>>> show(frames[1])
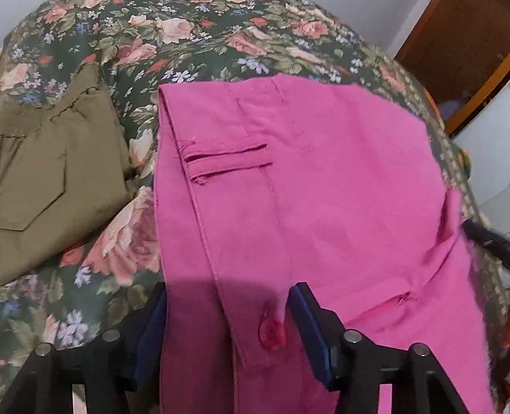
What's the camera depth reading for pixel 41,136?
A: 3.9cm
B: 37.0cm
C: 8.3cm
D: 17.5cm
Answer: D: 17.5cm
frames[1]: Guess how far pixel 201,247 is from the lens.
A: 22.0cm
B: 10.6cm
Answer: B: 10.6cm
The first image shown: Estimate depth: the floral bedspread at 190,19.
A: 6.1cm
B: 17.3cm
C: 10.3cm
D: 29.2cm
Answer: D: 29.2cm
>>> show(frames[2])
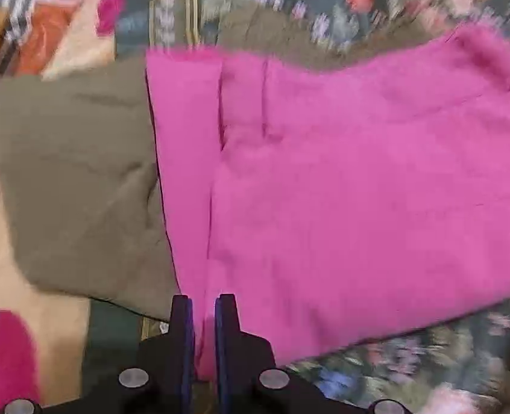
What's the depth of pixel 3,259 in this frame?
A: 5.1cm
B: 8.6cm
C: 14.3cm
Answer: C: 14.3cm
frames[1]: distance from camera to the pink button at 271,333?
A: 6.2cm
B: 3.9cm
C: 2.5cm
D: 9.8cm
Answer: D: 9.8cm
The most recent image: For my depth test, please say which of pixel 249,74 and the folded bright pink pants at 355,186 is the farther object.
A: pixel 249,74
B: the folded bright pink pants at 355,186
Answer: A: pixel 249,74
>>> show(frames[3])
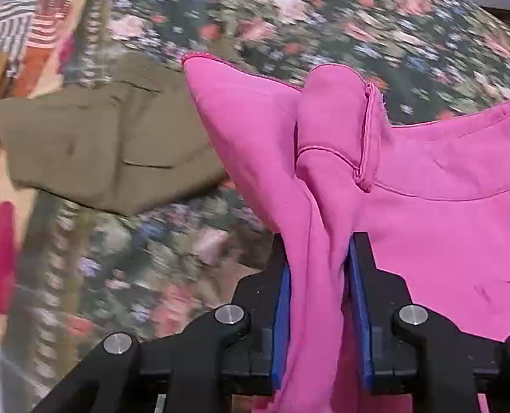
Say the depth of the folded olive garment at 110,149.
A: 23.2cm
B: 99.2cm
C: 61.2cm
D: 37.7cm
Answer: D: 37.7cm
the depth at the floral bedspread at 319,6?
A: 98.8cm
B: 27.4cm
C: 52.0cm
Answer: C: 52.0cm
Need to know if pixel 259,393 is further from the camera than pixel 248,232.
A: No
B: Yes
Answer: A: No
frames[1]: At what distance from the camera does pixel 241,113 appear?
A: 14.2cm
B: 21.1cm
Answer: A: 14.2cm
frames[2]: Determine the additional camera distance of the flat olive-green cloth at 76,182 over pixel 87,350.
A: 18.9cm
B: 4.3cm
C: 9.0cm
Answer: B: 4.3cm
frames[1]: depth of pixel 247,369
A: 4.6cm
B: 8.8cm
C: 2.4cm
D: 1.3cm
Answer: B: 8.8cm
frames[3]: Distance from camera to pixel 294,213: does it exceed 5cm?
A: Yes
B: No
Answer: A: Yes
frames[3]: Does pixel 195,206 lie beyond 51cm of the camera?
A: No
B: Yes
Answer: A: No
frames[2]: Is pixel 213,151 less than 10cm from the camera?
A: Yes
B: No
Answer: B: No
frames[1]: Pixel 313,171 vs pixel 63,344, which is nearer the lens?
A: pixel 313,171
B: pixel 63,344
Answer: B: pixel 63,344
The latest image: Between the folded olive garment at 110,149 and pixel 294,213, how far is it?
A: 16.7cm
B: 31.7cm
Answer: B: 31.7cm
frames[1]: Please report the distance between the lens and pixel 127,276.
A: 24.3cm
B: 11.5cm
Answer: B: 11.5cm
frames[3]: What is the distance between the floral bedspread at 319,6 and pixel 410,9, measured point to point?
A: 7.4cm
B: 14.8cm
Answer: B: 14.8cm
